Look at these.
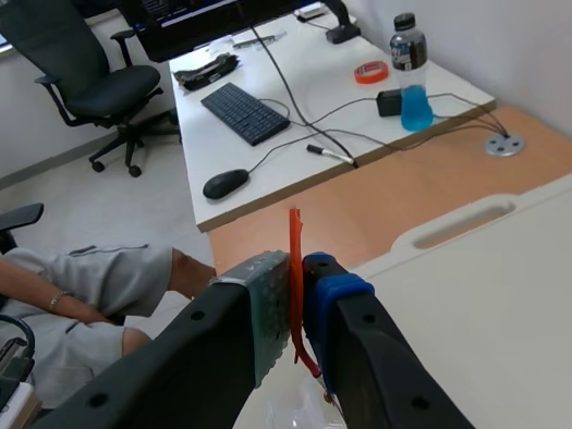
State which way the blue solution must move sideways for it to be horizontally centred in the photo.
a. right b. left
b.
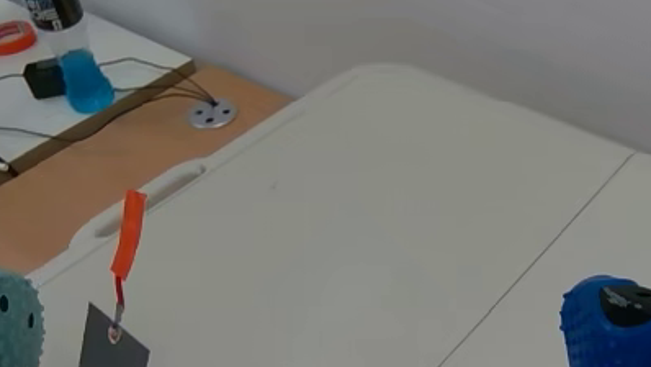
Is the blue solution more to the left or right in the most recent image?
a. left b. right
a.
